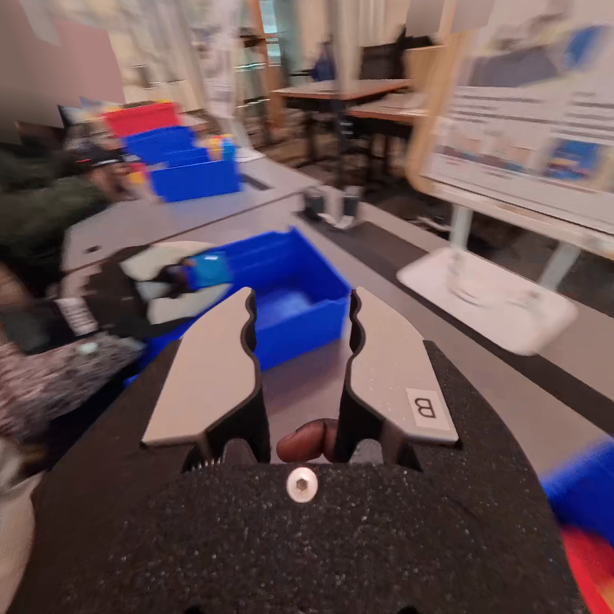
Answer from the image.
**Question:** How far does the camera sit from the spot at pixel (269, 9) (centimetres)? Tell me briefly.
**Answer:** 473.5 cm.

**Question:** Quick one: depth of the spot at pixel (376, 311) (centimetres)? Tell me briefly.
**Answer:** About 10.7 cm.

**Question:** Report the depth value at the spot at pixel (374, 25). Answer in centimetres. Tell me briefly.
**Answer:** Around 438.0 cm.

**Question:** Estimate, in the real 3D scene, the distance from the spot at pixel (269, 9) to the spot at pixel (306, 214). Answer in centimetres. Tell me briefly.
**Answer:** Estimated: 661.4 cm.

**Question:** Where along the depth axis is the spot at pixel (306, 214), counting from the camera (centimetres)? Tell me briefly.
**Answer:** Approximately 71.5 cm.

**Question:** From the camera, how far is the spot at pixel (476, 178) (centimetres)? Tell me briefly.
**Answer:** Roughly 34.5 cm.

